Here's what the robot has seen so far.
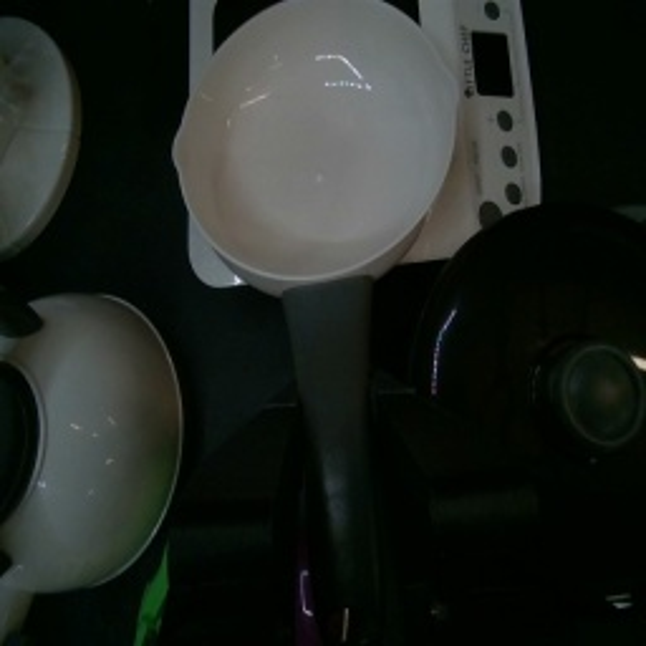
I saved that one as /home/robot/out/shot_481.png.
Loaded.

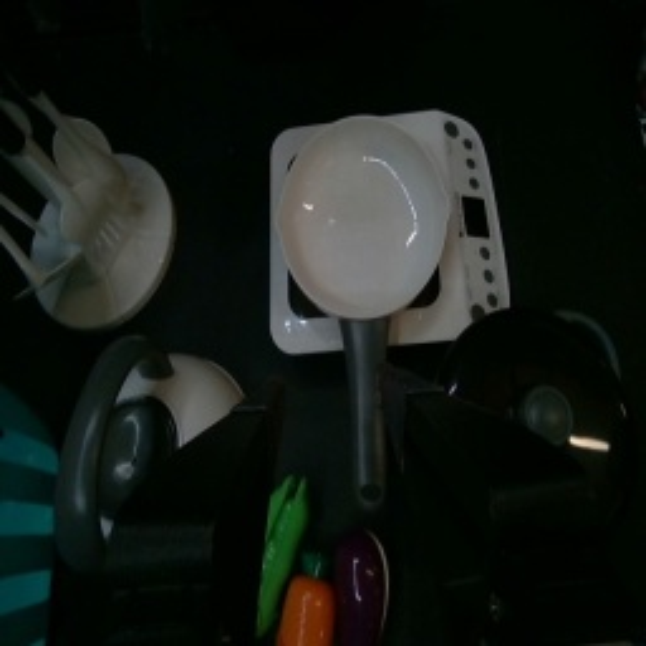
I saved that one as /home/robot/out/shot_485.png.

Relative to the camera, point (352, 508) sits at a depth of 0.27 m.
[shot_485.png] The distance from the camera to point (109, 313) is 0.32 m.
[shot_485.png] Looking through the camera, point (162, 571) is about 0.07 m away.
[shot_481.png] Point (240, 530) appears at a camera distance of 0.07 m.
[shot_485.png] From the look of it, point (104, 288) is 0.33 m from the camera.
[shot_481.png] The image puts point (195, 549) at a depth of 0.07 m.
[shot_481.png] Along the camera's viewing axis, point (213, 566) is 0.07 m out.
